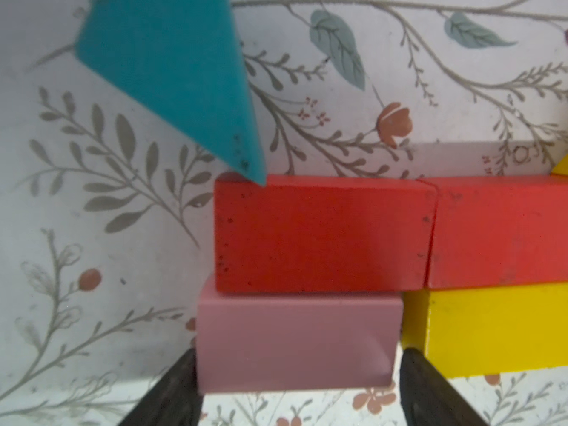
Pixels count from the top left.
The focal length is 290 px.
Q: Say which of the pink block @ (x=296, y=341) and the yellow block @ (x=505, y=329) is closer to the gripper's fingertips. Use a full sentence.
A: In the comparison of the pink block @ (x=296, y=341) and the yellow block @ (x=505, y=329), the gripper's nearest is the pink block.
